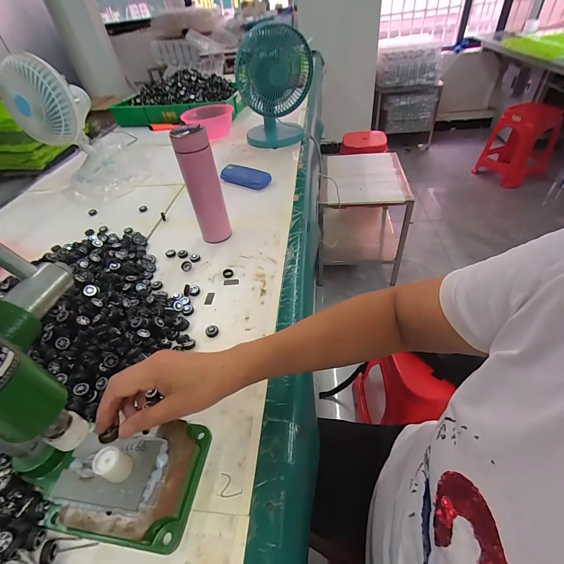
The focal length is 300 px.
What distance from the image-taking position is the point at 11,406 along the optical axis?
195 mm

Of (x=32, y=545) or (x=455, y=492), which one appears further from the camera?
(x=32, y=545)

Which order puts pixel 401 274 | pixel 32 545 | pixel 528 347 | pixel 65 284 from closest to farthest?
pixel 528 347 < pixel 65 284 < pixel 32 545 < pixel 401 274

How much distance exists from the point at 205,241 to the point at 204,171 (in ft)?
0.496

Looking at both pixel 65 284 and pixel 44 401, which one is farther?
pixel 65 284

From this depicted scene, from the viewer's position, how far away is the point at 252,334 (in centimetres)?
47.4

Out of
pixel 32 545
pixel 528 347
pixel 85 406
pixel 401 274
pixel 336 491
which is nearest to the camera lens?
pixel 528 347

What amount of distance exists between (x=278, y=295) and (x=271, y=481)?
10.83 inches

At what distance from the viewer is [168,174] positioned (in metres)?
1.038

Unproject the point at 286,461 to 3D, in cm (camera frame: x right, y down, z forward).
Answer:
(0.5, 20.3, 34.3)

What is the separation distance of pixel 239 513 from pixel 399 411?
0.622m

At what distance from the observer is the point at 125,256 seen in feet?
1.985

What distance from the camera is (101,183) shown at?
34.15 inches

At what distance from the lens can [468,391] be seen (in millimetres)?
239

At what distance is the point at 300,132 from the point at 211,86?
1.828 ft

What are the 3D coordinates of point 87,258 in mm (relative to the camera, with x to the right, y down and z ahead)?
(-351, -42, 550)

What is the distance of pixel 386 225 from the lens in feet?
5.913

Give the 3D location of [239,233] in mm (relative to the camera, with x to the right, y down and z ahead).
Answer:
(-91, -106, 657)

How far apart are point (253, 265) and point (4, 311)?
0.403 m

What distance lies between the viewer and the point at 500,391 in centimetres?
21.3

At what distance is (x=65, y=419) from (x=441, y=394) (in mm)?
746

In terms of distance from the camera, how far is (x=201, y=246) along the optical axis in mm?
643

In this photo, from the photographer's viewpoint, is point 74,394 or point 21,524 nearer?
point 21,524
